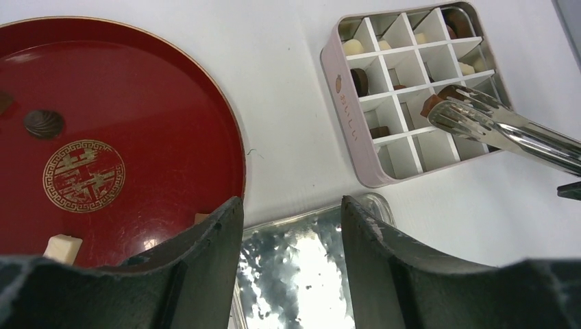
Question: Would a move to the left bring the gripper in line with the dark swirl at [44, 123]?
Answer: Yes.

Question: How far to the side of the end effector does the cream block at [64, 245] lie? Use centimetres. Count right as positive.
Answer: -20.0

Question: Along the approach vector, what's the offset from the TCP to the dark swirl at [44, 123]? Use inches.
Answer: 4.8

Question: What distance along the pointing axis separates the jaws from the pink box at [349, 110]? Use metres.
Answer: 0.165

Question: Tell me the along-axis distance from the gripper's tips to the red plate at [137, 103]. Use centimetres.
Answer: 16.1

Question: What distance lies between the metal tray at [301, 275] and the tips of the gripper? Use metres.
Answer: 0.183

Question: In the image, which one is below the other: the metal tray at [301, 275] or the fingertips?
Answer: The metal tray at [301, 275].

